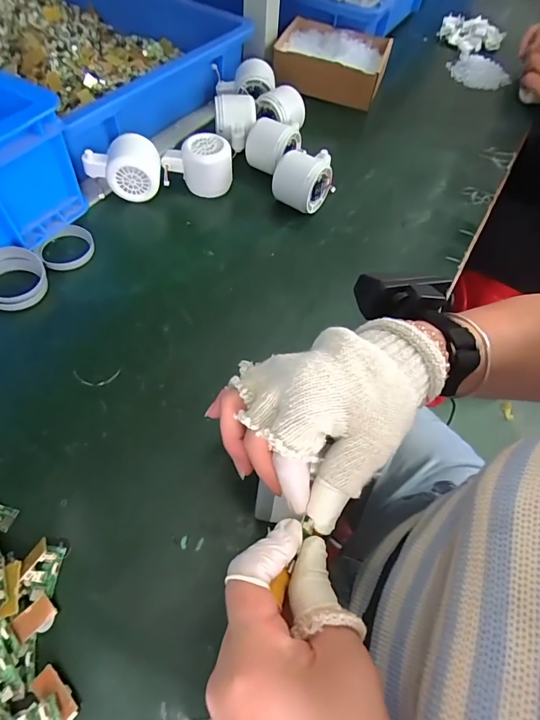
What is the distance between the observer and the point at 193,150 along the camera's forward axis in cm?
47.4

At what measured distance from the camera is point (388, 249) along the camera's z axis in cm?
46.9

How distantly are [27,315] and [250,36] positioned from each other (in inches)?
21.50

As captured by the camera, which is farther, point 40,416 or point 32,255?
point 32,255

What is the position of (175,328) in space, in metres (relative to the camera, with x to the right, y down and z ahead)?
(-0.093, -0.031, 0.395)

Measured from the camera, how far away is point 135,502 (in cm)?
30.6

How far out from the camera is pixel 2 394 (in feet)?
1.14

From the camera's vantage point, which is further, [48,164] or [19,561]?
[48,164]

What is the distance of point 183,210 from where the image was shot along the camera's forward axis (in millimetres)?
497

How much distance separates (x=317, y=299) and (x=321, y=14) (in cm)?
57.9

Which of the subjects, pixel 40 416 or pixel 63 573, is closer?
pixel 63 573

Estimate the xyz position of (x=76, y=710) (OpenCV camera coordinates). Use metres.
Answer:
(-0.115, 0.209, 0.238)

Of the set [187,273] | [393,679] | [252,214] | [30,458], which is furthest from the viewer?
[252,214]

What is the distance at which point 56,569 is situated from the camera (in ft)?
0.89

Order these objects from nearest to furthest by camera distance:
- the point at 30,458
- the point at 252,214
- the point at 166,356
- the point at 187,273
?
the point at 30,458, the point at 166,356, the point at 187,273, the point at 252,214

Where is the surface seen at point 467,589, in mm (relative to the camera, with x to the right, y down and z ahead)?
(97, 112, 196)

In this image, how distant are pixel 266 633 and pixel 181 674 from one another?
0.13 metres

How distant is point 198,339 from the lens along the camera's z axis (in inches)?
15.35

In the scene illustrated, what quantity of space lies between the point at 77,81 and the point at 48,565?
61.0 cm

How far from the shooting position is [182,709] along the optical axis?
9.51 inches

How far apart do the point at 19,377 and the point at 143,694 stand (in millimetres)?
265

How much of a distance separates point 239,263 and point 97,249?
16.2 centimetres

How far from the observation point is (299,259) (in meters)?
0.46
